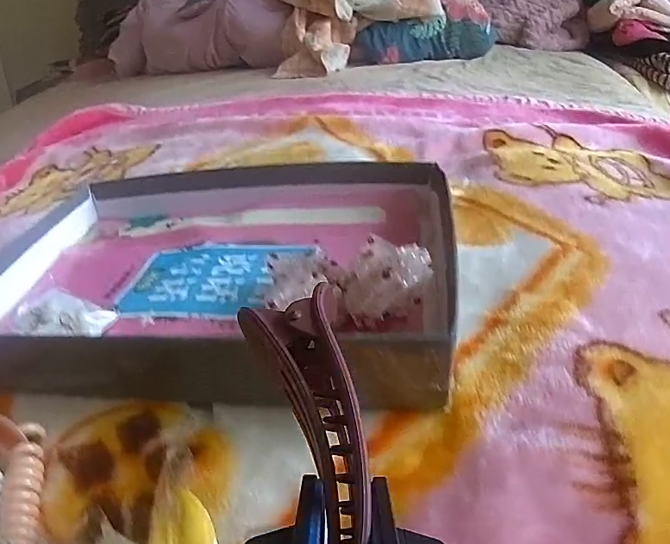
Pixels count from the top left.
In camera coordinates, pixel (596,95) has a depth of 87 cm.
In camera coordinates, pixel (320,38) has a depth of 112 cm.
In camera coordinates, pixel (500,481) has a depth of 18 cm.
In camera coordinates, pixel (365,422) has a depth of 22 cm.
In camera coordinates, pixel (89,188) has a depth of 44 cm.
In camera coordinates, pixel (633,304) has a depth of 28 cm.
